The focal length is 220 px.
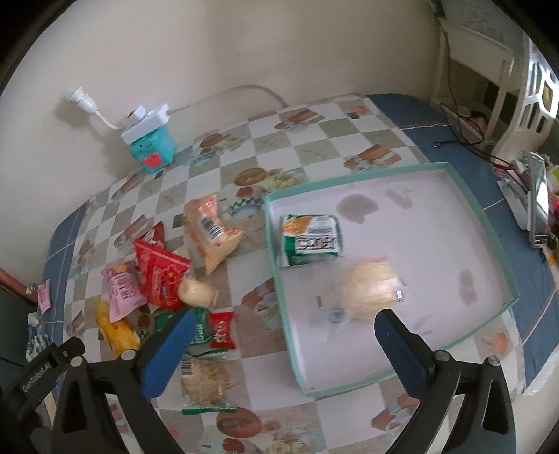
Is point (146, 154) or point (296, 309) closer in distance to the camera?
point (296, 309)

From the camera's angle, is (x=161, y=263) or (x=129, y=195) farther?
(x=129, y=195)

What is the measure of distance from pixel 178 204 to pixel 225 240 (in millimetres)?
156

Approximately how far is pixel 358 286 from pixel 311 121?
34.8 cm

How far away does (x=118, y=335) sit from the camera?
0.189 metres

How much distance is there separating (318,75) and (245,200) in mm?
349

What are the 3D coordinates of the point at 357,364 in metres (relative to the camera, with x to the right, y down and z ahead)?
(0.074, 0.117, 0.181)

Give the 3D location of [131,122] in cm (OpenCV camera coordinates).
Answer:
(-29.7, -24.4, 28.9)

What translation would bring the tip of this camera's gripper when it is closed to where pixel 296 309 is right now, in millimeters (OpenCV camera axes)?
(13, 29, 89)

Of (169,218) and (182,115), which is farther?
(182,115)

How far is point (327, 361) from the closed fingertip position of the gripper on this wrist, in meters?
0.107

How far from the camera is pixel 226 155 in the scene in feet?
1.198

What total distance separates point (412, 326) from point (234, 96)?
1.665ft

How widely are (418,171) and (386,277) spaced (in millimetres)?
193

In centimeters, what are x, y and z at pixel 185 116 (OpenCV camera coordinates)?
(-21.6, -28.7, 37.7)

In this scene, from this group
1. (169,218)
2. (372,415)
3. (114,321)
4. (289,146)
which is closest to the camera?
(372,415)

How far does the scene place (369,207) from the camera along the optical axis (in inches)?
10.23

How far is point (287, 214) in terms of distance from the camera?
24.8 centimetres

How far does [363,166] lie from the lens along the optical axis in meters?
0.296

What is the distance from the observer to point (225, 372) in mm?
198

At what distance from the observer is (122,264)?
25.4cm

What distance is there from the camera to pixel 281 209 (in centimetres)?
27.7

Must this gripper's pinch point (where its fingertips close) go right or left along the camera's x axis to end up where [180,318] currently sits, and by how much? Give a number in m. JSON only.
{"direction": "left", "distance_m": 0.050}

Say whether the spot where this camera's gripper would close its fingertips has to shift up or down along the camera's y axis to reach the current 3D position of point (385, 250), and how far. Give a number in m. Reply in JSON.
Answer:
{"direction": "up", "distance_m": 0.031}

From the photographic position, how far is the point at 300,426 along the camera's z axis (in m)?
0.159

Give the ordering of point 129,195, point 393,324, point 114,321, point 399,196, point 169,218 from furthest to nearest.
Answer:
point 129,195
point 169,218
point 399,196
point 114,321
point 393,324
